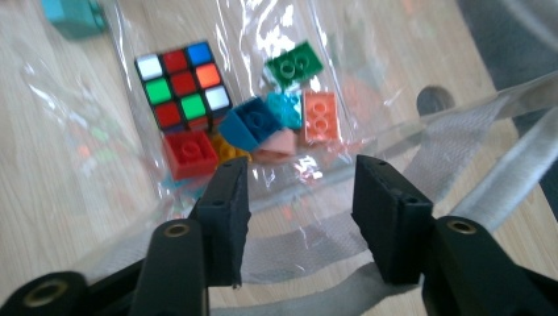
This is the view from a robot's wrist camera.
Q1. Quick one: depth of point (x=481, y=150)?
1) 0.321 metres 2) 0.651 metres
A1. 1

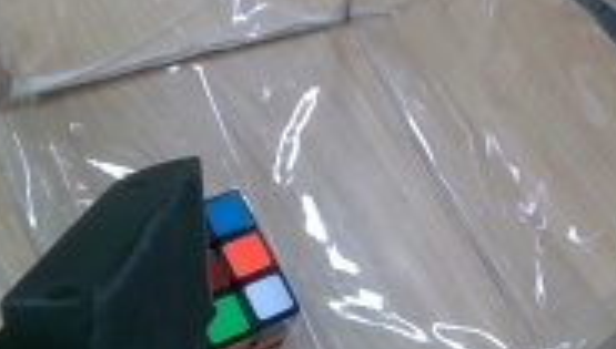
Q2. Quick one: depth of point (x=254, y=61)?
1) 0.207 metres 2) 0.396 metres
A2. 2

